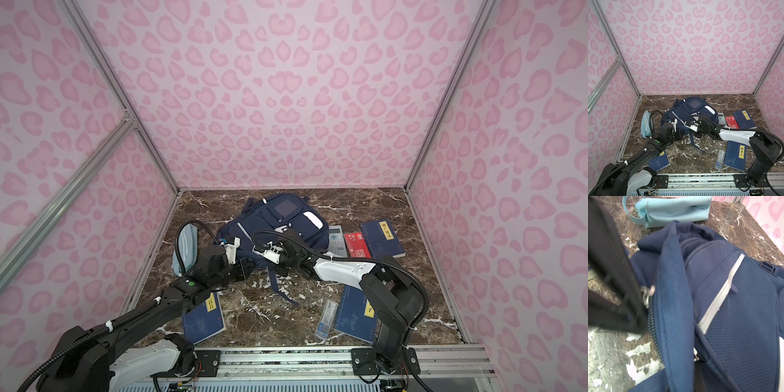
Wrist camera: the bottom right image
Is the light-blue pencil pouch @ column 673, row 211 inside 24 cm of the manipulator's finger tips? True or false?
False
